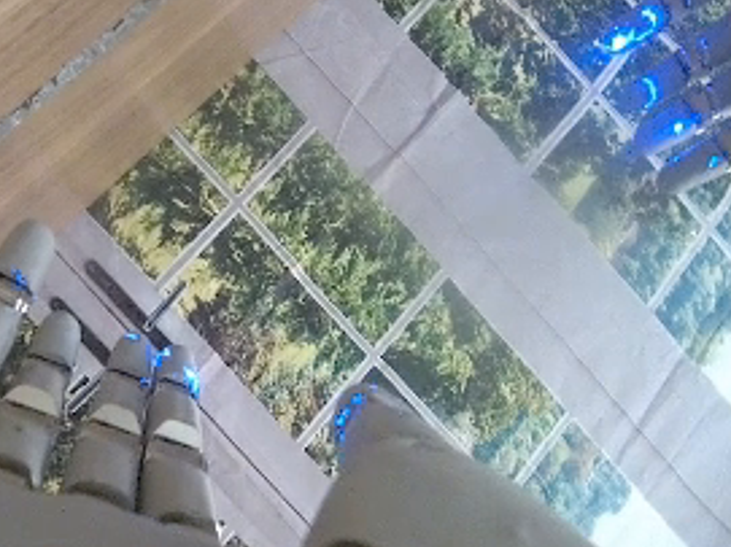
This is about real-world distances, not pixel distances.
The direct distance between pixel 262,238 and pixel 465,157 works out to 24 centimeters.
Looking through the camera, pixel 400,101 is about 69 centimeters away.
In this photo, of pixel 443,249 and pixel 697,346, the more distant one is pixel 697,346.
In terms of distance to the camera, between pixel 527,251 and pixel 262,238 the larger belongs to pixel 527,251.
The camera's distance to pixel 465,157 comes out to 72 centimeters.
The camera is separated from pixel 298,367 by 59 centimeters.
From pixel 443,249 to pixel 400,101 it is 15 centimeters.
